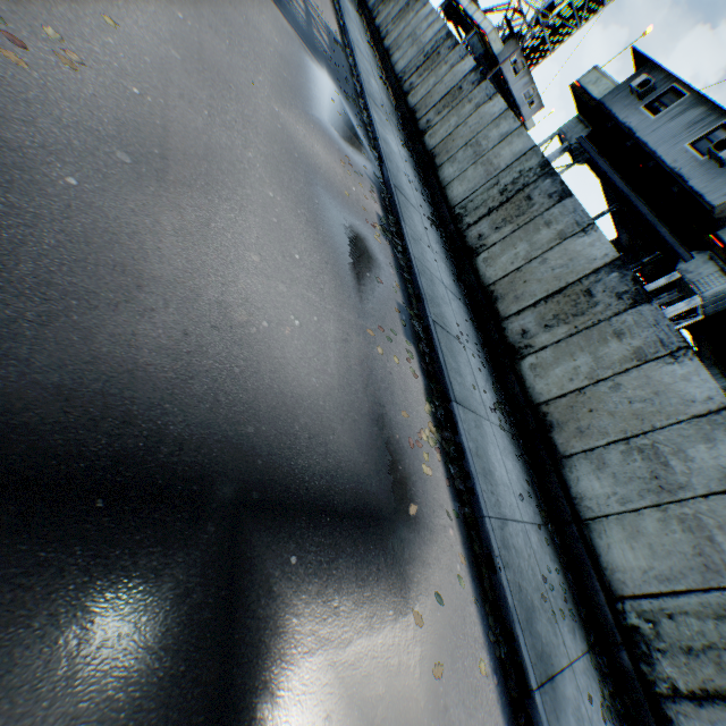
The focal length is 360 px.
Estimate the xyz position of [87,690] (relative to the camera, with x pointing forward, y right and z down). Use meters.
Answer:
(1.68, -1.27, 1.51)

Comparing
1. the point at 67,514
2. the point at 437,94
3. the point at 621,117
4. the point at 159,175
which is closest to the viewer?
the point at 67,514

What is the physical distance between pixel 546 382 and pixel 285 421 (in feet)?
22.3

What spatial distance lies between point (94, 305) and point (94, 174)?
4.24 ft

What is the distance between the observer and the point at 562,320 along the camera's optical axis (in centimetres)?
838

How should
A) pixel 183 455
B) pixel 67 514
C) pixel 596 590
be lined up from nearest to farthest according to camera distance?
pixel 67 514, pixel 183 455, pixel 596 590

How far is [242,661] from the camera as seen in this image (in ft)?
7.22

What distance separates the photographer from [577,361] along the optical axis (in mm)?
7840

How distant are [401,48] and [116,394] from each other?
23762 mm

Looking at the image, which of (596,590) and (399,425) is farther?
(596,590)

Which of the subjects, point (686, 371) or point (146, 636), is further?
point (686, 371)

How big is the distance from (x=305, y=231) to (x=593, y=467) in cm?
678

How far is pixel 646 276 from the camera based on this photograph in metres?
19.4

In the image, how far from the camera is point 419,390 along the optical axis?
5.77 m

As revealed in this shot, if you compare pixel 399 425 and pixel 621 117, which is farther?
pixel 621 117

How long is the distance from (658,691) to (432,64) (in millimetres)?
21283

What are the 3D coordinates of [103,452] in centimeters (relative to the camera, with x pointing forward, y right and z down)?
(214, -153, 53)

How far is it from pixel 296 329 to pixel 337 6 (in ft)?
75.8

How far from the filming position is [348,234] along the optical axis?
21.1 feet

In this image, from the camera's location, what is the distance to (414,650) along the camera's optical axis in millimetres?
3281

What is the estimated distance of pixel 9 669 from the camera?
153cm

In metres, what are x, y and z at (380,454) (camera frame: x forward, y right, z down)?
(4.22, 0.20, 1.06)

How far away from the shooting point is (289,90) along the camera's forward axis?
7.48m
